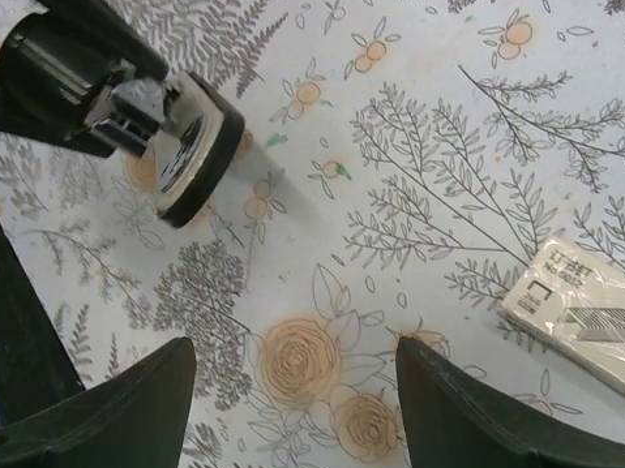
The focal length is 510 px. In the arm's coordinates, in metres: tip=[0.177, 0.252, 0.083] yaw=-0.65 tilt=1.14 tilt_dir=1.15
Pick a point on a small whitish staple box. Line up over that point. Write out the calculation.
Small whitish staple box: at (613, 323)
Going straight down, the gripper lands at: (373, 363)
Offset right in the image ≈ 0.085 m
Offset up in the image ≈ 0.008 m
Image right, in the arm's axes = (cos(yaw), sin(yaw)) = (cos(-0.65), sin(-0.65)) = (0.796, -0.605)
Image up, in the arm's axes = (-sin(yaw), cos(yaw)) = (0.605, 0.796)
Move = offset right × image right + offset up × image up = 0.085 × (0.796, -0.605) + 0.008 × (0.605, 0.796) = (0.073, -0.045) m
Goal = tip + move = (0.177, 0.252) + (0.073, -0.045) = (0.250, 0.207) m
Length of the move = √(0.073² + (-0.045)²) = 0.086 m
Lined up before moving (within 0.02 m)? 0.086 ≥ 0.02, so no
